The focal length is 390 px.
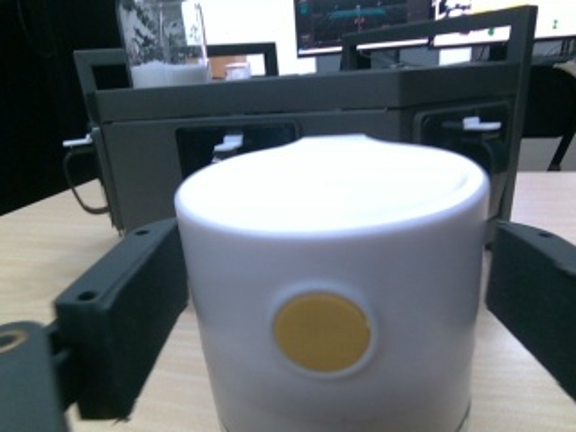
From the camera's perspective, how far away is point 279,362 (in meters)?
0.07

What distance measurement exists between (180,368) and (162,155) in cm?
13.7

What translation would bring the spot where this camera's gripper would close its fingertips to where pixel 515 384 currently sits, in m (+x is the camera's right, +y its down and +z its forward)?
(0.094, 0.073, 0.067)

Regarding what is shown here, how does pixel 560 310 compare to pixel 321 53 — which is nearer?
pixel 560 310

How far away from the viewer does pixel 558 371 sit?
74 mm

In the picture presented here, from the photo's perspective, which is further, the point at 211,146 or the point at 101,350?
the point at 211,146

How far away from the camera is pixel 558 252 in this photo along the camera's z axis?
7.6 centimetres

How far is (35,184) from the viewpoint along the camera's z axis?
157.4 cm

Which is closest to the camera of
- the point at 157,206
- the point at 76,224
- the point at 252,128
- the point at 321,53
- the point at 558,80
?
the point at 252,128

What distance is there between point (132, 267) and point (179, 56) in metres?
0.29

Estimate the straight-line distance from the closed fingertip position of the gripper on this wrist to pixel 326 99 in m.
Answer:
0.13

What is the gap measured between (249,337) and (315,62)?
86.34 inches

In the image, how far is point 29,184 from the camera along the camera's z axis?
1.55 meters

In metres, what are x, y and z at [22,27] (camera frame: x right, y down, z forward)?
(-0.953, -0.677, 1.431)

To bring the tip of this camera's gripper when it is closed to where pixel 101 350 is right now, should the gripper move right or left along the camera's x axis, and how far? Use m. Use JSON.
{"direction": "left", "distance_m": 0.044}

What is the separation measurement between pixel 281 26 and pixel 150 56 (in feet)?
12.53

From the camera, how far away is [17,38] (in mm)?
1461

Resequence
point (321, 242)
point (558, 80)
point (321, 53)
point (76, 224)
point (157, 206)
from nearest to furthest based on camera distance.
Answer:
point (321, 242), point (157, 206), point (76, 224), point (558, 80), point (321, 53)

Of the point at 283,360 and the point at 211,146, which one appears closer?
the point at 283,360

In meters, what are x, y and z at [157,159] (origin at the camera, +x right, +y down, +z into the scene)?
(-0.088, -0.039, 0.269)

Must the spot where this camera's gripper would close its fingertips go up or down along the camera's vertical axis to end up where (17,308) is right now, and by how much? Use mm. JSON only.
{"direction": "down", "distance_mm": 58}

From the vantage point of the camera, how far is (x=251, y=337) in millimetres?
75

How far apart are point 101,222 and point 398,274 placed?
44.2cm

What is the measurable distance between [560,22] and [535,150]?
72.0 cm

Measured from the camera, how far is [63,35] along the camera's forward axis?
145.4 cm

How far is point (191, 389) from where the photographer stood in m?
0.19

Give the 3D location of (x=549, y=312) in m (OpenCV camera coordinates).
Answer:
(0.052, 0.019, 0.076)
